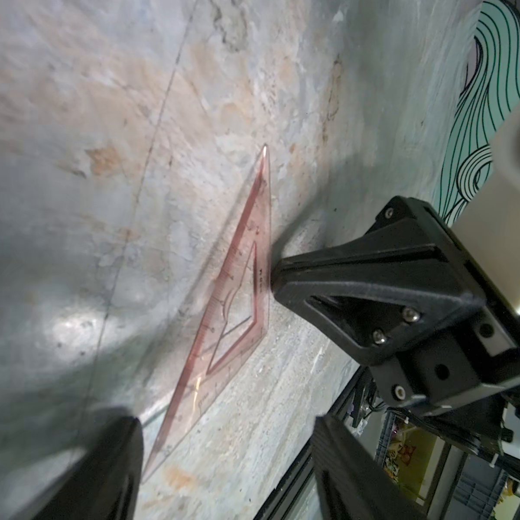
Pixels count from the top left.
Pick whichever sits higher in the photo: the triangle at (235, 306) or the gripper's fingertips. the triangle at (235, 306)
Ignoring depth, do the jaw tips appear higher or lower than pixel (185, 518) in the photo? higher
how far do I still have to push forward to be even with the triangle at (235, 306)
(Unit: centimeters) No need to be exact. 4 centimeters
